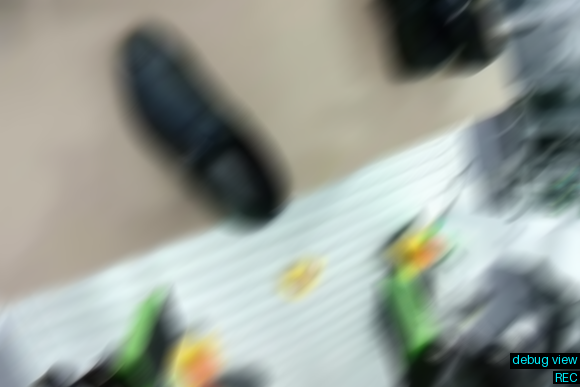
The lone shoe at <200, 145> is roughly 85 millimetres across.
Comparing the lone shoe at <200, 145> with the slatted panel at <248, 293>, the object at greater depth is the slatted panel.
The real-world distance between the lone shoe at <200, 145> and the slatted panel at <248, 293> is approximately 361 millimetres.
